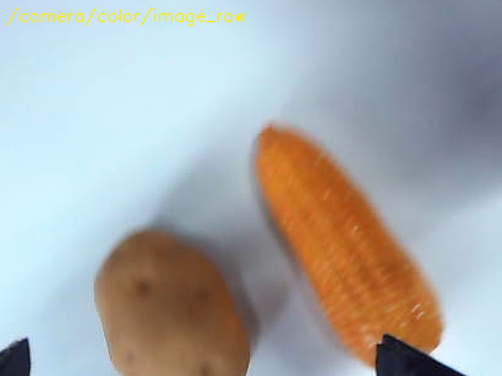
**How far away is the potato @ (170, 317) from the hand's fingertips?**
around 115 mm

